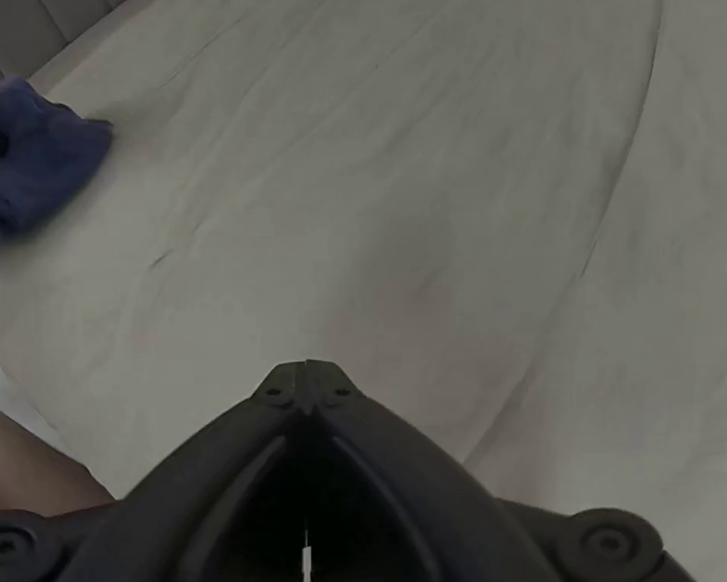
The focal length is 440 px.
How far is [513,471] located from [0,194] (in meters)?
0.485

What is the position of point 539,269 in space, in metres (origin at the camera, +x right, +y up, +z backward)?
(0.096, 0.008, -0.230)

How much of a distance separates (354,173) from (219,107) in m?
0.184

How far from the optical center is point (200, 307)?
262 mm

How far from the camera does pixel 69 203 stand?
0.356 m

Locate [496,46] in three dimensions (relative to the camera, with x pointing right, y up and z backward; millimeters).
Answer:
(124, 207, -333)

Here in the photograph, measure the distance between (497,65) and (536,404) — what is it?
26.8cm

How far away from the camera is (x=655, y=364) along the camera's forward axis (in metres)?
0.190

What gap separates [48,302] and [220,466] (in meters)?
0.314

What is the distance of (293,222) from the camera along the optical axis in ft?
0.928

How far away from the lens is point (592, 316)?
0.210 m

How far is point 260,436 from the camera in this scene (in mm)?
83

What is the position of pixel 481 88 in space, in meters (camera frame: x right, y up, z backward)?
(0.097, 0.152, -0.309)

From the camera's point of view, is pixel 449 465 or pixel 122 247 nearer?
pixel 449 465

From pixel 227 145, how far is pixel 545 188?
25.3cm

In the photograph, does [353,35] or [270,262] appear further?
[353,35]

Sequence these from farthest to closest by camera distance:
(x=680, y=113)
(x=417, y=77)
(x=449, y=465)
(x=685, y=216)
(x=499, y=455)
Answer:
(x=417, y=77) → (x=680, y=113) → (x=685, y=216) → (x=499, y=455) → (x=449, y=465)

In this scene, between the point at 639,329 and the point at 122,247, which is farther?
the point at 122,247

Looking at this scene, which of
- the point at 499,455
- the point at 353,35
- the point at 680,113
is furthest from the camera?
the point at 353,35

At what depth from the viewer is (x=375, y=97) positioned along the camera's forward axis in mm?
331

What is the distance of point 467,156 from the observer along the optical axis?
27.9 centimetres

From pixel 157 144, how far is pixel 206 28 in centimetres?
26.4

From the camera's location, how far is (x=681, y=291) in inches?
7.96
